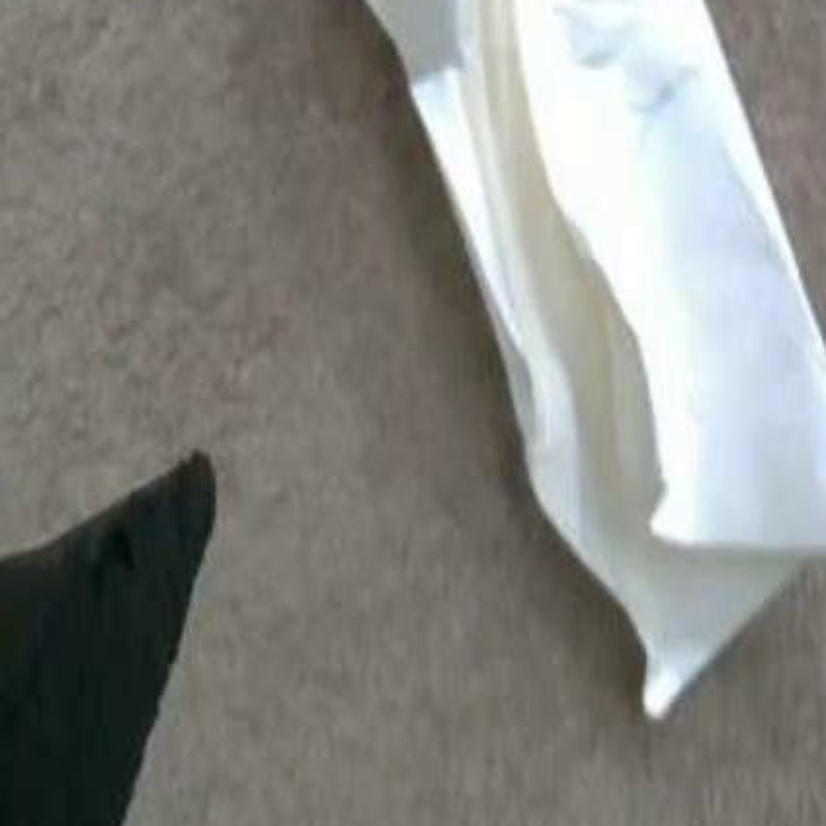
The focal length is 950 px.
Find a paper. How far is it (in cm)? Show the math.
Pixel: (610, 239)
Edge pixels: (470, 262), (757, 148)
Apparent span = sqrt((757 - 470)**2 + (262 - 148)**2) = 309 px
Physical span ~ 7.9 cm
Depth = focal length * physical span / apparent span = 950 * 7.9 / 309 = 24.3 cm
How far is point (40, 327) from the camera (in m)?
0.26
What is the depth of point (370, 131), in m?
0.28
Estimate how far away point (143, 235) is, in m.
0.27
